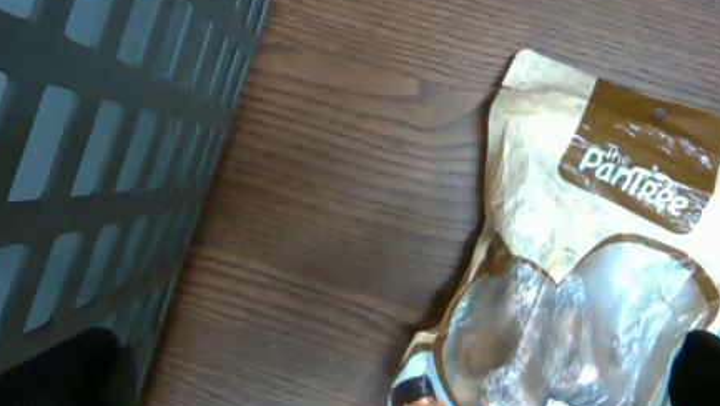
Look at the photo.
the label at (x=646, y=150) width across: 6.9 cm
